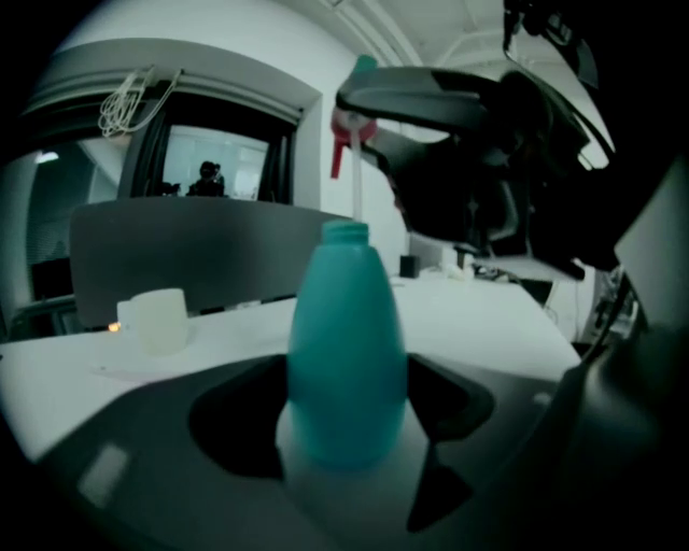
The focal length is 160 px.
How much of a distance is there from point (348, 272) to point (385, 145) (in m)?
0.109

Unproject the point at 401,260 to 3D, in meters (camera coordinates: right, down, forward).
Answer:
(0.277, -0.079, 0.802)

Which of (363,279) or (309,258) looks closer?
(363,279)

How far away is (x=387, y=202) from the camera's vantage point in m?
1.148

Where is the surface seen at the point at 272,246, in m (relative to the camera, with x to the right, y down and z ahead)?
(-0.177, -0.071, 0.368)

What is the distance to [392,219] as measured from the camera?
1227 millimetres

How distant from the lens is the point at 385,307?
0.072m

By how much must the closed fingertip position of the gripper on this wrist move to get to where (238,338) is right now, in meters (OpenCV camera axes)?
(-0.178, 0.044, 0.109)

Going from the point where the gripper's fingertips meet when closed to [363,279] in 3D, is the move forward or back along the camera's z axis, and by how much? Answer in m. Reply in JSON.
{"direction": "back", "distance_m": 0.040}

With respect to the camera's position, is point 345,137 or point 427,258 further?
point 427,258

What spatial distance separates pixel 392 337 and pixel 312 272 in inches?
1.89

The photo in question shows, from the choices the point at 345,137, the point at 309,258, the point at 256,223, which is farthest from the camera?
the point at 309,258

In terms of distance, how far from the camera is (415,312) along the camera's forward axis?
339 millimetres

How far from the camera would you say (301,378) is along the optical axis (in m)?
0.068

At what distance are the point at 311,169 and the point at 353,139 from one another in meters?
0.757

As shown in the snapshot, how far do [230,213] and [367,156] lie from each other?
315mm

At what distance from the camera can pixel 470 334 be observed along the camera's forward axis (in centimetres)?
22.3

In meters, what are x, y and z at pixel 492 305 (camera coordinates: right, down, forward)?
(0.386, 0.076, 0.343)

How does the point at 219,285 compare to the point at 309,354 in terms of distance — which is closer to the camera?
the point at 309,354

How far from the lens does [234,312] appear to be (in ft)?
1.068

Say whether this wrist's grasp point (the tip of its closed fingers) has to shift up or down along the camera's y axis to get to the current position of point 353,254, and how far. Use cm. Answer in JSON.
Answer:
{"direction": "up", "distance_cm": 6.3}

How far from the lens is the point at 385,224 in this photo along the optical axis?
1.150 metres

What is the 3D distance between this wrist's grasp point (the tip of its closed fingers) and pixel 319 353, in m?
0.053

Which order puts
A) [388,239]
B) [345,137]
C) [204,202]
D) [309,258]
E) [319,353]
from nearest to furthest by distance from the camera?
[319,353] → [345,137] → [204,202] → [309,258] → [388,239]

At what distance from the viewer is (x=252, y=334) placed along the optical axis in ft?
0.780

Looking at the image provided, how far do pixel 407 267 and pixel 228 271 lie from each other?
730 mm

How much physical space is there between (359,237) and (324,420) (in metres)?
0.090
